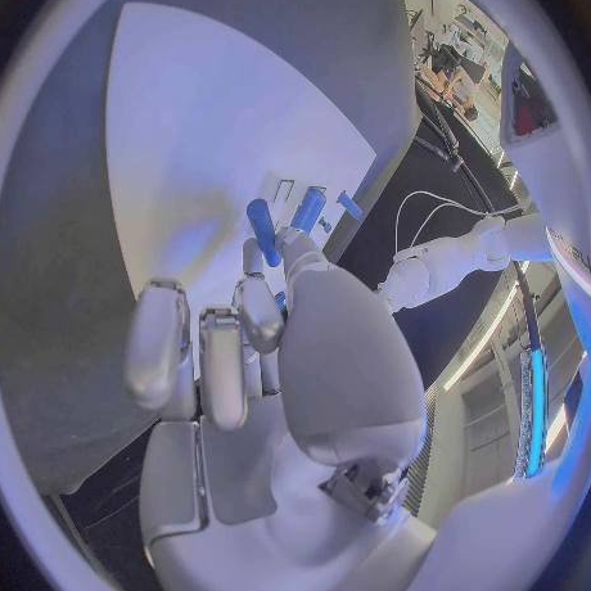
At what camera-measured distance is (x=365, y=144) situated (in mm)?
221

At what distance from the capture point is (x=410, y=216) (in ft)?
2.015

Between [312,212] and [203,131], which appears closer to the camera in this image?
[203,131]

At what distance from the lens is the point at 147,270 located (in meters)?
0.090

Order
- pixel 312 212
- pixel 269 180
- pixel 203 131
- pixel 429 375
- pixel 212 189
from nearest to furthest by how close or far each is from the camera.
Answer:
pixel 203 131, pixel 212 189, pixel 269 180, pixel 312 212, pixel 429 375

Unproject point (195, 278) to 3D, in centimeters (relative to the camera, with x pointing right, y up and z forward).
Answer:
(-8.8, 1.2, 13.8)

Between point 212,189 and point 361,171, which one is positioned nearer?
point 212,189

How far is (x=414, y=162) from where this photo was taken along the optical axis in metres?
0.540

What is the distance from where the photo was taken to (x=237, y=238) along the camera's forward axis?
0.151 metres

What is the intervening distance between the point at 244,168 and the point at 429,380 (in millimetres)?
1473

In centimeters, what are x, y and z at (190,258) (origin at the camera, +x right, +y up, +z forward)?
(-8.1, 2.3, 12.0)

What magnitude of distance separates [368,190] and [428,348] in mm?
1037

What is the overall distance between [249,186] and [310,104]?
74 mm

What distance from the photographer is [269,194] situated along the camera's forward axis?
0.471 feet

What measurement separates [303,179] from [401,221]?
26.41 inches

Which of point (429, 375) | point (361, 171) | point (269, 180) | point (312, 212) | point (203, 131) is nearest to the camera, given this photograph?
point (203, 131)

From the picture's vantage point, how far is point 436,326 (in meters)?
0.915

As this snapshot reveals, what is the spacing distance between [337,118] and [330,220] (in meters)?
0.179

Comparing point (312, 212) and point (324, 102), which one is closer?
point (324, 102)

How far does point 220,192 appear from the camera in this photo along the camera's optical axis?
0.342 ft

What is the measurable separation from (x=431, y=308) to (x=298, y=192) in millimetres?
1133

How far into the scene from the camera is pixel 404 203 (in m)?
0.613

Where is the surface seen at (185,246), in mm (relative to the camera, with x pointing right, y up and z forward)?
(-79, 28, 108)
